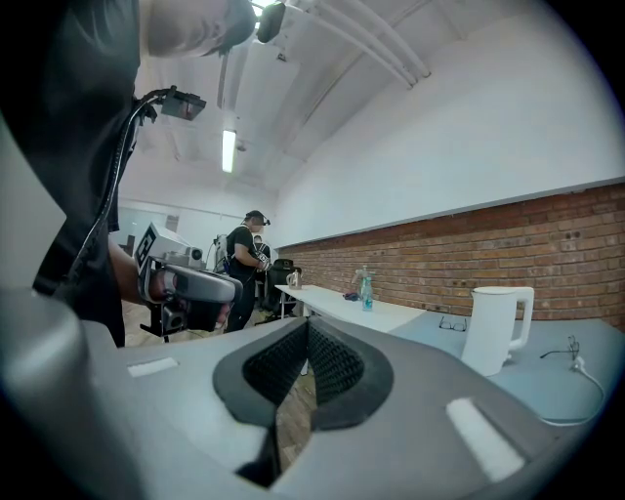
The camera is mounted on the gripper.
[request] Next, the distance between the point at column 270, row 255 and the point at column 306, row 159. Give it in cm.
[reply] 236.1 centimeters.
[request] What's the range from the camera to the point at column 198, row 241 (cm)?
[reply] 292.9 centimeters.
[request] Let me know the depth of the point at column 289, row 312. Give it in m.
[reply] 1.938 meters.
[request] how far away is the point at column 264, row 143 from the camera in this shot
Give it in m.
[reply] 2.295 meters.
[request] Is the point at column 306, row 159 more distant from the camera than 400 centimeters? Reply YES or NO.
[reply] NO.
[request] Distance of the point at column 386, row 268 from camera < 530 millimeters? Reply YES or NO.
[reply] NO.
